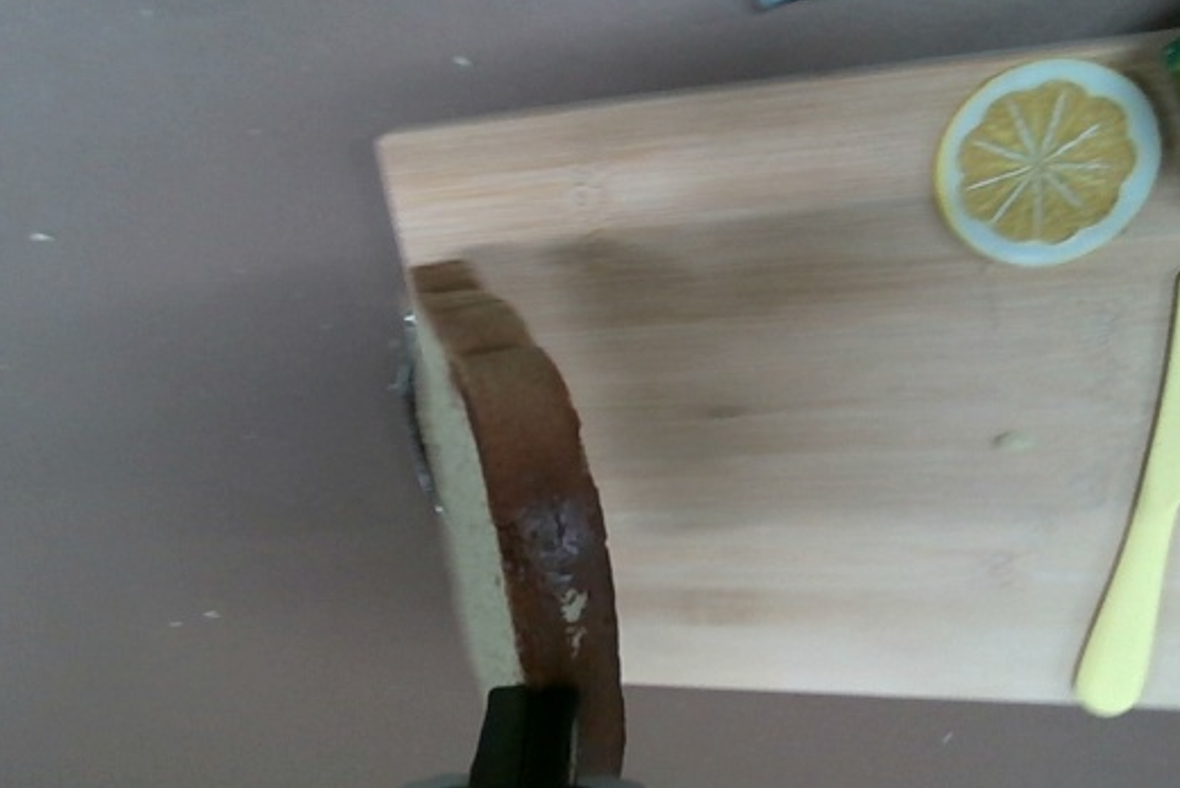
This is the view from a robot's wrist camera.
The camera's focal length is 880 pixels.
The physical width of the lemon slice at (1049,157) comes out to 5.9 cm.
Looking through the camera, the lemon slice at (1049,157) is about 24.8 cm away.
